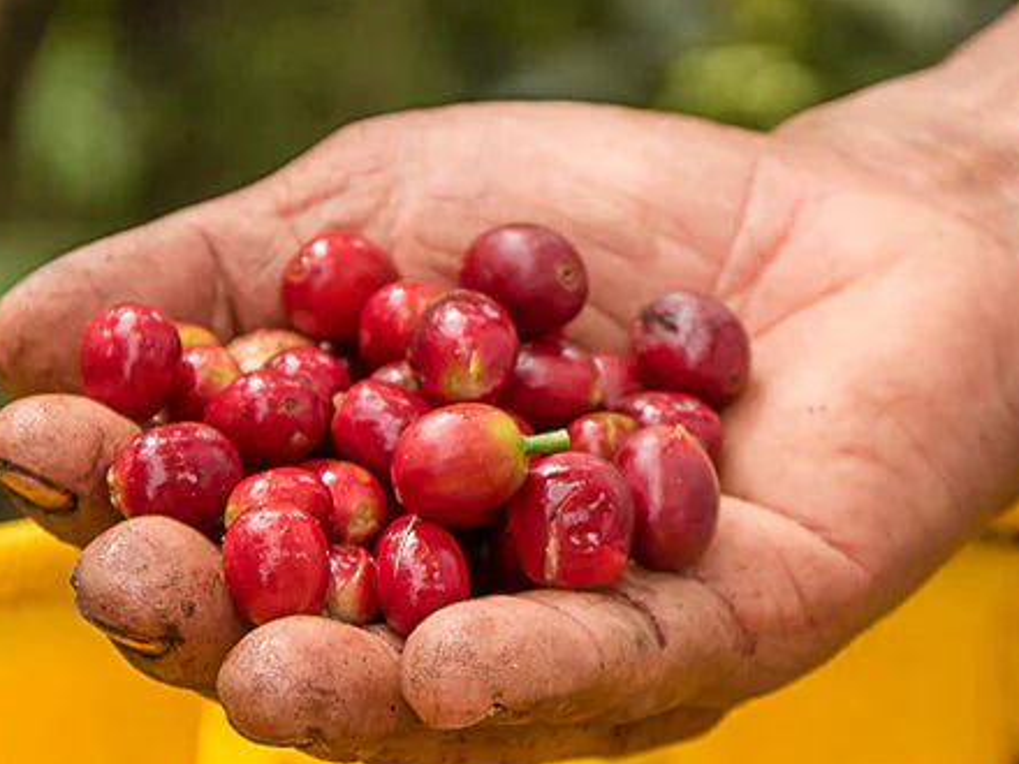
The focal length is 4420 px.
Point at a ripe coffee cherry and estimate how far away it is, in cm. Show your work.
Pixel: (462, 464)
Endpoints: (392, 489), (529, 436)
Size in pixels = sqrt((529 - 392)**2 + (489 - 436)**2) = 147 px
Real size ~ 1.5 cm
Distance from the camera = focal length * real size / size in pixels = 4420 * 1.5 / 147 = 45.1 cm
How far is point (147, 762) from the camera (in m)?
0.478
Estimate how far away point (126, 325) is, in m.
0.453
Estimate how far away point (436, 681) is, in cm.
41.8
